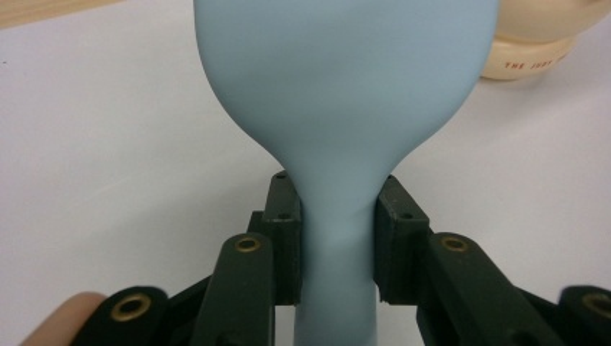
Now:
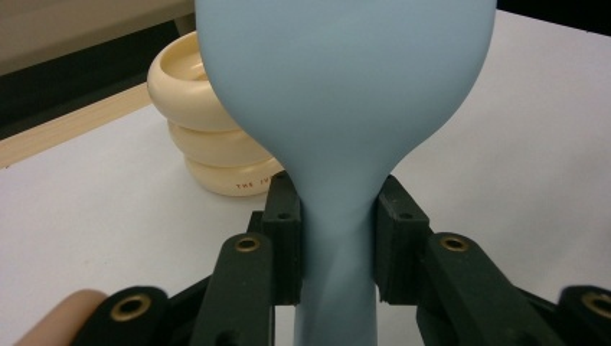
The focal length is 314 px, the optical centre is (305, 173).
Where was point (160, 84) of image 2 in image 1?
out of view
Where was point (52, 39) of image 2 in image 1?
out of view
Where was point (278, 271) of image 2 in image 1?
on the gripper
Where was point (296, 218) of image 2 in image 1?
on the gripper
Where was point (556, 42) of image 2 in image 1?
out of view
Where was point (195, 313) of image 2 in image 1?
on the gripper
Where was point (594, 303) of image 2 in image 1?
on the gripper
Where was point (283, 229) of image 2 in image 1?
on the gripper
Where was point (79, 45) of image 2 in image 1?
out of view
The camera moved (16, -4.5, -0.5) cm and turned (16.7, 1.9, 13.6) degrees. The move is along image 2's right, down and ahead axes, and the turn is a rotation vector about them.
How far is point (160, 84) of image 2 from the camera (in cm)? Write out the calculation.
Same point in image 1: out of view, so can't triangulate
Depth by eye ≈ 18.8 cm
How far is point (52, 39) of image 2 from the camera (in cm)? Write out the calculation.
Same point in image 1: out of view, so can't triangulate
Depth by eye ≈ 124.6 cm
